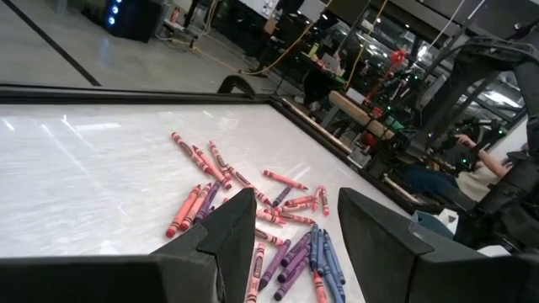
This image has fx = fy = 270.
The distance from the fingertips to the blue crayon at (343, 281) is 24 cm.
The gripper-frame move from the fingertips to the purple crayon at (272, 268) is 1 cm left, 15 cm down and 12 cm forward.
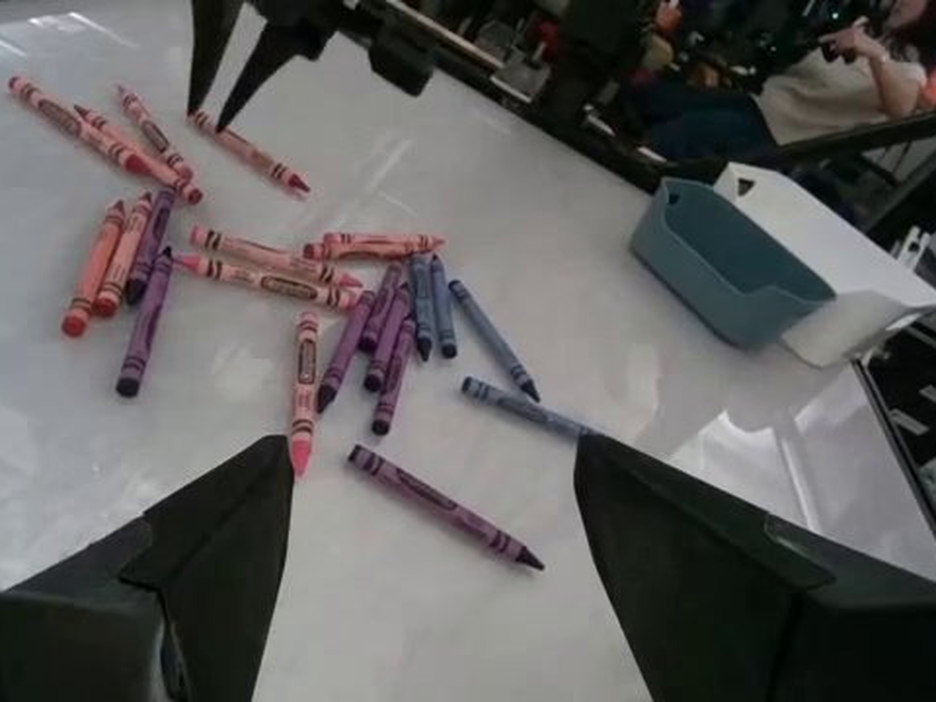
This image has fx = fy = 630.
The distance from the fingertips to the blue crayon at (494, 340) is 23 cm.
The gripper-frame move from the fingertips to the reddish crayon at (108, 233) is 12 cm left, 1 cm up and 16 cm forward.
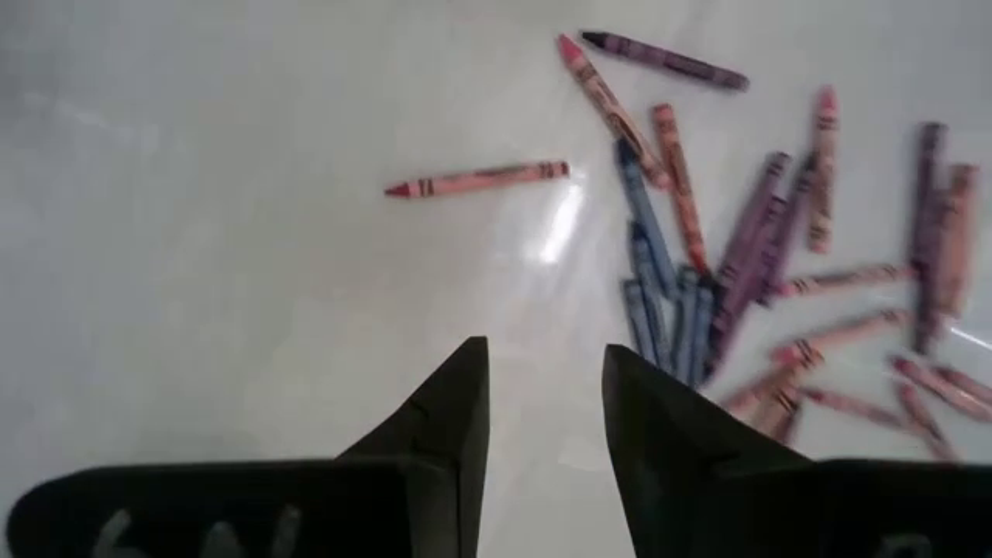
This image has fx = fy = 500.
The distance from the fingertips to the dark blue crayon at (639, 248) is 18 cm.
